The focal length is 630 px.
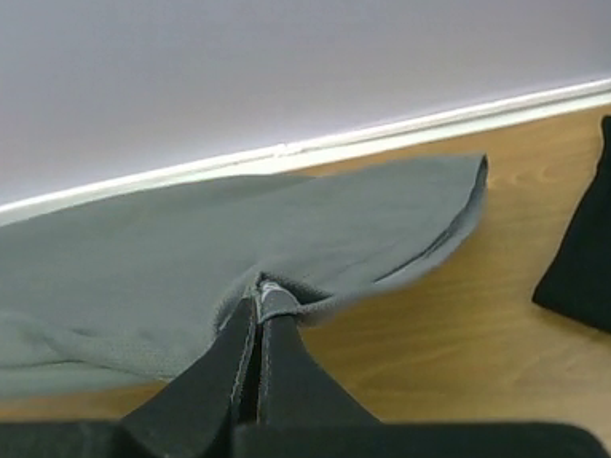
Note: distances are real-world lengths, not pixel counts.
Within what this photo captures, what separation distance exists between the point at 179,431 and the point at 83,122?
64.3 cm

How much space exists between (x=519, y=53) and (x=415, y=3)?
116 millimetres

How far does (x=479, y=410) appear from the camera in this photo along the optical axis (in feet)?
1.661

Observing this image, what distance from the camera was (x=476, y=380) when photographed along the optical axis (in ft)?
1.695

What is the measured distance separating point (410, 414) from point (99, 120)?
16.99 inches

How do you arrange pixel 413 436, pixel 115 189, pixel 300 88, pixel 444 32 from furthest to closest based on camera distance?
pixel 115 189 → pixel 300 88 → pixel 444 32 → pixel 413 436

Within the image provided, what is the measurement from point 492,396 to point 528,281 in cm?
10.2

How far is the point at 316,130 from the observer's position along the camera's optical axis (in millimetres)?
671

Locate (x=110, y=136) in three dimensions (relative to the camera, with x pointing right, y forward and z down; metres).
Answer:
(-0.215, 0.686, -0.102)

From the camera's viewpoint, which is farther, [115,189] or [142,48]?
[115,189]

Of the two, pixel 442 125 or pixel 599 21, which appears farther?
pixel 442 125

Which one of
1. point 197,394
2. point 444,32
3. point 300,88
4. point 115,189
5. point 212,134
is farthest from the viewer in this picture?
point 115,189

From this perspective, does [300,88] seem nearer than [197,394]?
No

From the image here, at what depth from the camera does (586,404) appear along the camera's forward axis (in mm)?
480

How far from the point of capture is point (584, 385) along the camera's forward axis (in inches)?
19.12

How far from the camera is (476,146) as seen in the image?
606 mm

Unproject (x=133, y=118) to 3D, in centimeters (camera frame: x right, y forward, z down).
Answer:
(-18.3, 65.8, -11.7)

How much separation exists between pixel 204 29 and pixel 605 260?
1.240 feet

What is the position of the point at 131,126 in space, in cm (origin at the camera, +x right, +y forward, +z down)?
(-18.8, 67.0, -11.0)

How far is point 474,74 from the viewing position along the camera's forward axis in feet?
1.936

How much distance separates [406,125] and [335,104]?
7.5cm

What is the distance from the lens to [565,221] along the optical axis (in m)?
0.544

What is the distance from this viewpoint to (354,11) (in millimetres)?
522
